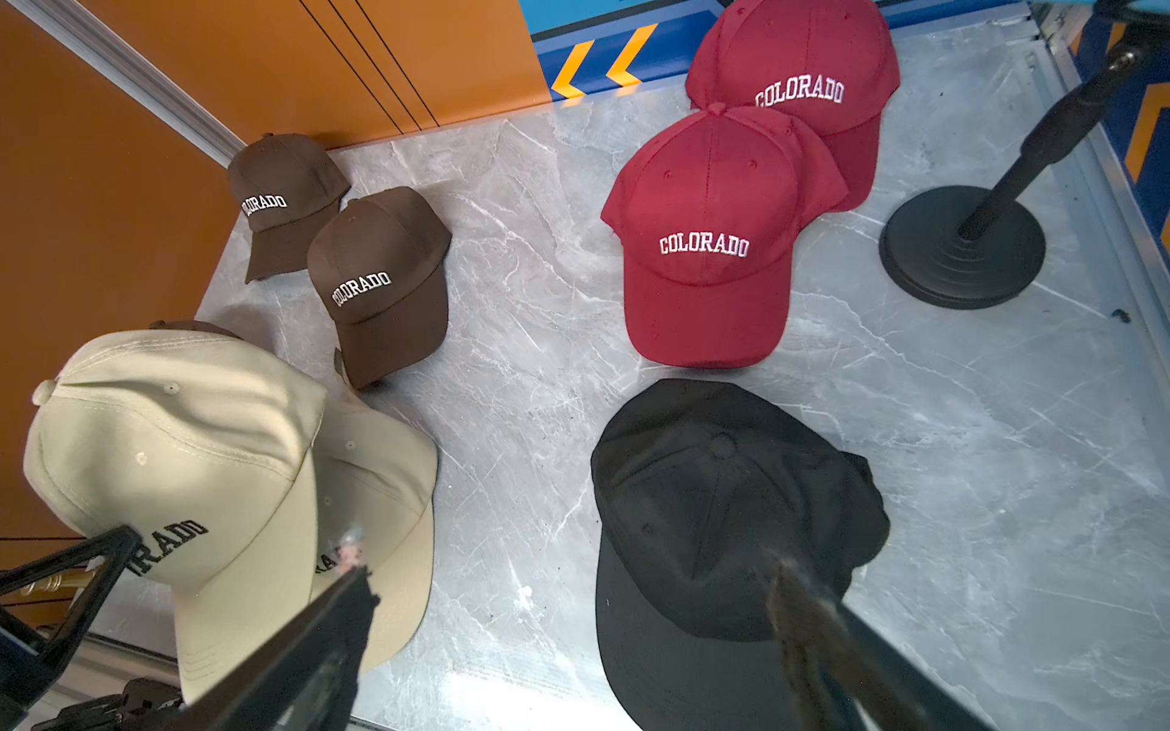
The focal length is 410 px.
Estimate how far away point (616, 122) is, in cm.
55.4
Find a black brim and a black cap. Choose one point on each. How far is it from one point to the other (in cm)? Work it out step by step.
Black brim: pixel (688, 683), depth ≈ 30.7 cm
Black cap: pixel (725, 488), depth ≈ 26.9 cm
Offset in the image plane ≈ 14.9 cm
Depth offset = 30.7 - 26.9 = 3.8 cm
Total distance = √(offset in the image plane² + depth offset²) = √(14.9² + 3.8²) = 15.4 cm
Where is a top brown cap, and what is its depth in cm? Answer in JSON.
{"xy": [290, 186], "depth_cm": 61.2}
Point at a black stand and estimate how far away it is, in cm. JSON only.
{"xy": [960, 250], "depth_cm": 35.6}
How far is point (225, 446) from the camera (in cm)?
28.6
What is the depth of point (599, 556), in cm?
36.6
